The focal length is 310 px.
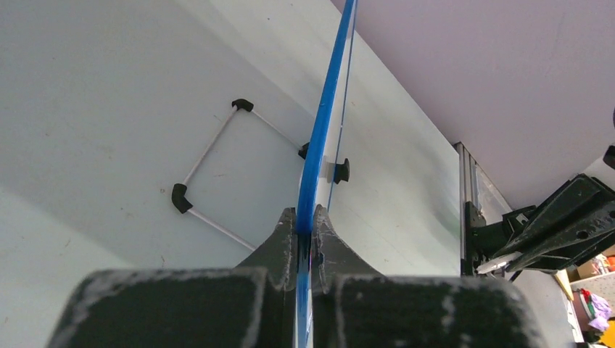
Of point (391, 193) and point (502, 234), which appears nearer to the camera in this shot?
point (391, 193)

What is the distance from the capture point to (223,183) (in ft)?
1.001

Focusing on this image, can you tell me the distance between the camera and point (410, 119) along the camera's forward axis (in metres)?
0.677

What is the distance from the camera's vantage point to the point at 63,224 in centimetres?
20.9

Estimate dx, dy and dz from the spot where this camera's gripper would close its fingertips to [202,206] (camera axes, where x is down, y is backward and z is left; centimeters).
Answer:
(1.0, -13.1, 9.5)

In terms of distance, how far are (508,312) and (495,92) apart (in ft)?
2.691

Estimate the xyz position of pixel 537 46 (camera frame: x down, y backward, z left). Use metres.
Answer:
(-0.262, -0.631, -0.464)

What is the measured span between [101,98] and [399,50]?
2.095ft

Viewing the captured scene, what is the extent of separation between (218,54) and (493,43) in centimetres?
58.4

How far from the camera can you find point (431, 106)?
0.784 metres

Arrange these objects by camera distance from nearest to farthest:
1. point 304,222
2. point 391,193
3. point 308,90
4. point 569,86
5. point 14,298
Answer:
point 304,222 < point 14,298 < point 308,90 < point 391,193 < point 569,86

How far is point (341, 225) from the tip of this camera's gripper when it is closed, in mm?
250

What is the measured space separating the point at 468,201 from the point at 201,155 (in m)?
0.596

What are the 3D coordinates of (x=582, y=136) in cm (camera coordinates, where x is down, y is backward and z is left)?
(-8.8, -71.8, -63.4)

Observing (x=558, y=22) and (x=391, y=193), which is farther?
(x=558, y=22)

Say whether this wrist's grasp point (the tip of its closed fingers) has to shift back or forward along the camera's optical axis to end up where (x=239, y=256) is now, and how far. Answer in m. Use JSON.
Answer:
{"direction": "forward", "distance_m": 0.135}

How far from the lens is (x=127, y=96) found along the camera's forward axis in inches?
10.85

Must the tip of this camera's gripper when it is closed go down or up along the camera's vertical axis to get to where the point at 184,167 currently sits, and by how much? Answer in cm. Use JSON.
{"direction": "up", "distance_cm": 2.6}

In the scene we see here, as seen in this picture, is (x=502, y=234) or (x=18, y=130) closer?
(x=18, y=130)

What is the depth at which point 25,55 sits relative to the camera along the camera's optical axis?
23.6 cm

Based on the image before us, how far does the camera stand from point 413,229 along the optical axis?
50.2 centimetres

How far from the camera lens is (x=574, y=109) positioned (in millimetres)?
685

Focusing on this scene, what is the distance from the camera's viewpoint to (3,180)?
198mm

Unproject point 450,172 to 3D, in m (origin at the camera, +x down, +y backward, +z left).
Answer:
(-0.005, -0.704, -0.319)

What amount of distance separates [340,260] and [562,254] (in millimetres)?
388

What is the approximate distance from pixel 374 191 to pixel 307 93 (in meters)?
0.178

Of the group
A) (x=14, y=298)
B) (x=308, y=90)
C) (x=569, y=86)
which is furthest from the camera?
(x=569, y=86)
